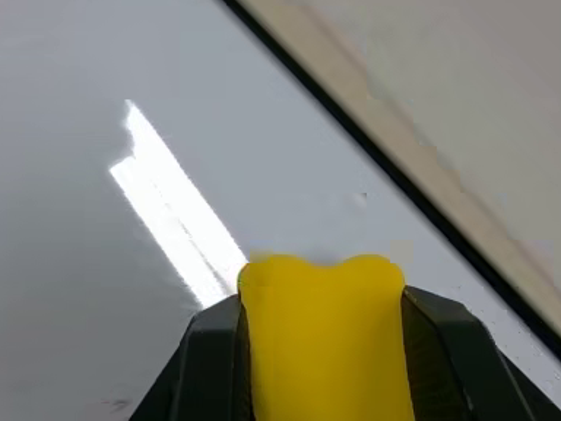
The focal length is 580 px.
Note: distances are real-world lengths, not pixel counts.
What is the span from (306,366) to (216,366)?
2.1cm

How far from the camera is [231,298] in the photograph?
3.87 inches

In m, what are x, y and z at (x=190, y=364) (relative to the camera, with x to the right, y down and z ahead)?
(-0.012, 0.020, 0.072)

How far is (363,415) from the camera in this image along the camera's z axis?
0.084m

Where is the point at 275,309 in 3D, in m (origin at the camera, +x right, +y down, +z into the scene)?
(-0.001, 0.016, 0.094)

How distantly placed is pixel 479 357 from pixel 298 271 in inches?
1.40

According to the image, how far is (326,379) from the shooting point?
0.087 metres

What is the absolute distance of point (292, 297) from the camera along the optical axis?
96 mm

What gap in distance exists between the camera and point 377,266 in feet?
0.336

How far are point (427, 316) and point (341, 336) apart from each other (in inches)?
0.60

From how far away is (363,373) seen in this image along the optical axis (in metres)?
0.088

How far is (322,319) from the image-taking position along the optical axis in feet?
0.306

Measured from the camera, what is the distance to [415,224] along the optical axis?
12.2 centimetres

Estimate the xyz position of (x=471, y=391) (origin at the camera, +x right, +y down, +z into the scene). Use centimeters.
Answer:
(2.3, 2.2, 6.7)

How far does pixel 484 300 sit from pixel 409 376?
0.118 feet

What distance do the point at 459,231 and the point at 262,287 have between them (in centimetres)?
4.9

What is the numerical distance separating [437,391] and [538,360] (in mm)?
48

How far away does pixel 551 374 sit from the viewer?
0.110m
